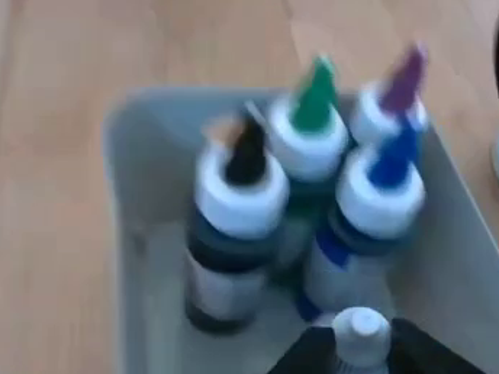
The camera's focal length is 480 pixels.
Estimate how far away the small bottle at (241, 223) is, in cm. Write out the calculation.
Real span ≈ 2.8 cm
Edge pixels: (192, 216), (276, 229)
Apparent span = √((276 − 192)² + (229 − 216)²) = 85 px
Depth = focal length × real span ÷ apparent span = 480 × 2.8 ÷ 85 = 15.8 cm
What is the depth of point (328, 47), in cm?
36.4
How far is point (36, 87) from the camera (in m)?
0.280
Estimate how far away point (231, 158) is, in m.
0.143
